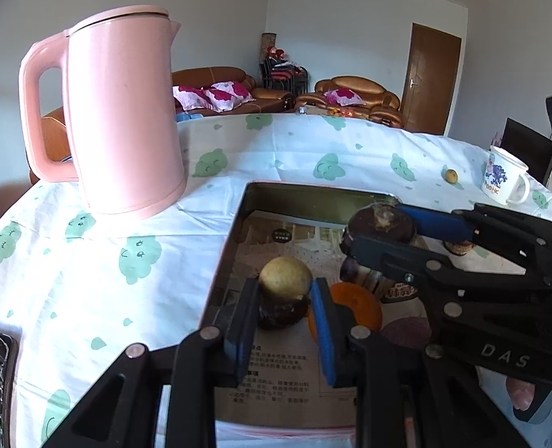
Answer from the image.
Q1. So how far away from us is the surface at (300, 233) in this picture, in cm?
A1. 24.0 cm

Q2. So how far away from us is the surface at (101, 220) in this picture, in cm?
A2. 23.9 cm

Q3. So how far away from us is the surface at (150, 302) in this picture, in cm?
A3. 16.5 cm

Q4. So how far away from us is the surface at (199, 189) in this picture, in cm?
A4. 30.1 cm

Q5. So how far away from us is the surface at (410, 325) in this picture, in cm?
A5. 11.1 cm

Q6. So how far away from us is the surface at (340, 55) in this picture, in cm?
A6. 341.9 cm

